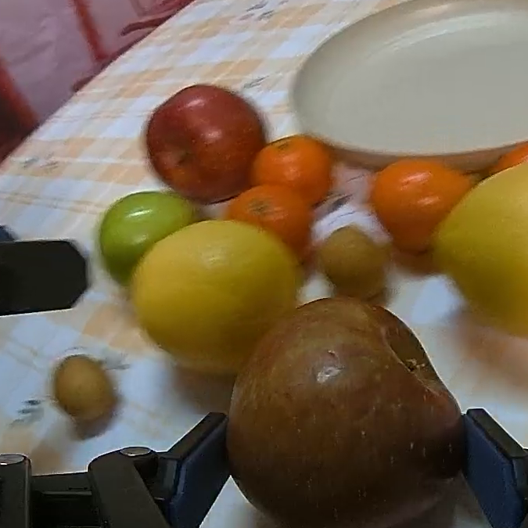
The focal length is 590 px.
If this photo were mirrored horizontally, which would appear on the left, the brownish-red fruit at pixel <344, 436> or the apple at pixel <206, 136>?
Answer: The brownish-red fruit.
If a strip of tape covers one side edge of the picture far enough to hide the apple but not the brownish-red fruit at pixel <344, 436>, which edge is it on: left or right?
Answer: Left.
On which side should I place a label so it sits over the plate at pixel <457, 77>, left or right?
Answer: Right.
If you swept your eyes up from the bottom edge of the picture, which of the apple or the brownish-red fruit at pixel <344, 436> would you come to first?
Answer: The brownish-red fruit.
